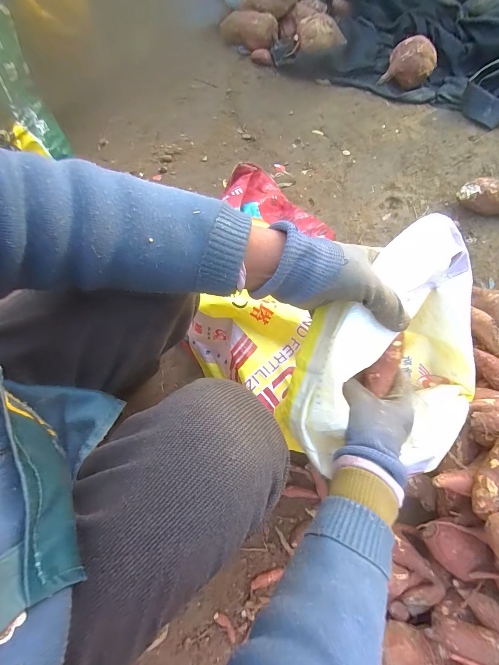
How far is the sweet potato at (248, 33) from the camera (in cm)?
115.8
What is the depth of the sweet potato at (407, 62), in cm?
115.2
